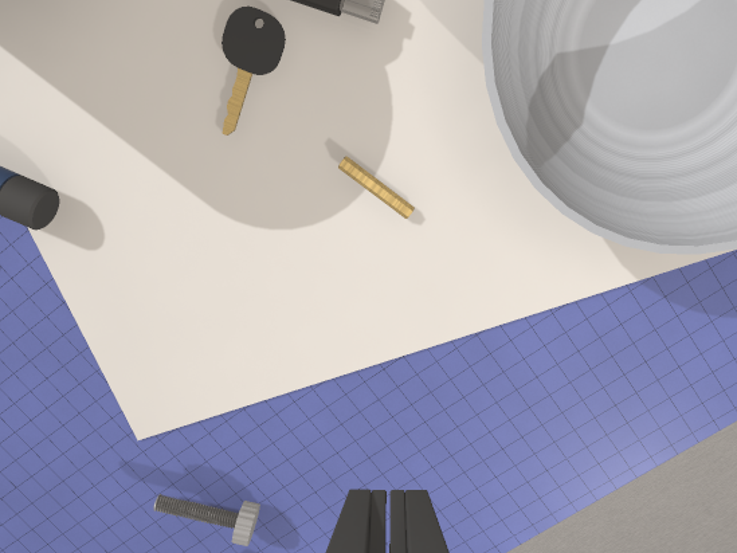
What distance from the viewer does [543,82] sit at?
0.683 feet

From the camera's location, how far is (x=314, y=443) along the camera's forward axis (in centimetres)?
26.4

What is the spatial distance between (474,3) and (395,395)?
0.168 meters

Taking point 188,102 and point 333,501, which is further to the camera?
point 333,501

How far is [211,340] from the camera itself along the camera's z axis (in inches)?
9.95

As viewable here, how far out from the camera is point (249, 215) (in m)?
0.238

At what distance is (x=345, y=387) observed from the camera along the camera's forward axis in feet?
0.839

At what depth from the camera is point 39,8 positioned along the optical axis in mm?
224

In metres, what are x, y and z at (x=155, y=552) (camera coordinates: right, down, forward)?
(-0.109, 0.141, 0.284)

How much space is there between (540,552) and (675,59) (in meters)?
1.417

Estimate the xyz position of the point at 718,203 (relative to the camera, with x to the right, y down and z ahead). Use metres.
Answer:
(0.130, -0.027, 0.200)

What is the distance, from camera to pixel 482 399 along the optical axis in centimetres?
25.3

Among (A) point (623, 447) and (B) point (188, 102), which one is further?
(A) point (623, 447)

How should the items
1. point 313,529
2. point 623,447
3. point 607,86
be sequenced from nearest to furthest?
point 607,86 → point 623,447 → point 313,529

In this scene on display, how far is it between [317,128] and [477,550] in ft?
0.712

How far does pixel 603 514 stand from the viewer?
1317 millimetres

